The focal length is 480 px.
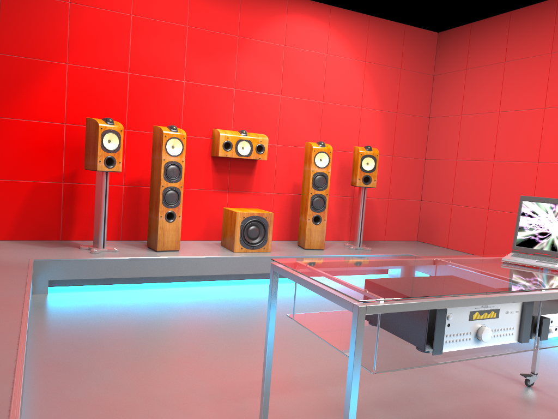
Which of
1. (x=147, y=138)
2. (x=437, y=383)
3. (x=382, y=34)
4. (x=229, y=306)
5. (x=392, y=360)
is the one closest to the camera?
(x=392, y=360)

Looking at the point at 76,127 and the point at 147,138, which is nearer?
the point at 76,127

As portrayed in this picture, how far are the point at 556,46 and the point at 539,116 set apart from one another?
63cm

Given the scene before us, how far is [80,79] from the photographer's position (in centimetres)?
411

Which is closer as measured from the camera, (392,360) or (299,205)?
(392,360)

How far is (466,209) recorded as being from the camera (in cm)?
527

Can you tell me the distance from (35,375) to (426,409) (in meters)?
1.77

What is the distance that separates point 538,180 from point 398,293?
12.5 ft

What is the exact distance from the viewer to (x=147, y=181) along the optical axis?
14.6 ft

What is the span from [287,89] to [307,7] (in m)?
0.86

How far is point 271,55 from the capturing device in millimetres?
4839

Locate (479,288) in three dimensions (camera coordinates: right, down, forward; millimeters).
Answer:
(629, 249, 1517)

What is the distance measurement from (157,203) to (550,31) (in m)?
3.87

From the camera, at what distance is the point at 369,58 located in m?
5.35

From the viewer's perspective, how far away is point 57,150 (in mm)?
4094

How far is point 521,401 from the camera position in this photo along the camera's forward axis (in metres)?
2.30

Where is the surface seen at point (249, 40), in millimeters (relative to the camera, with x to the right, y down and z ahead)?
(-290, -1653, 4722)

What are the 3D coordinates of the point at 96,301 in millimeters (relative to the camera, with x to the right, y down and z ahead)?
(-1273, 639, 3365)

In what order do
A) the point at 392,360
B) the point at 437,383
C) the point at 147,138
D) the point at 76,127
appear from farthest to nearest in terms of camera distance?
the point at 147,138
the point at 76,127
the point at 437,383
the point at 392,360

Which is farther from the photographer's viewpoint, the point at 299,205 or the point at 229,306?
the point at 299,205

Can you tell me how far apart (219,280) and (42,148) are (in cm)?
185

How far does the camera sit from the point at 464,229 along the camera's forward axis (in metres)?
5.29

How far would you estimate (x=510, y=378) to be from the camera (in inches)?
101
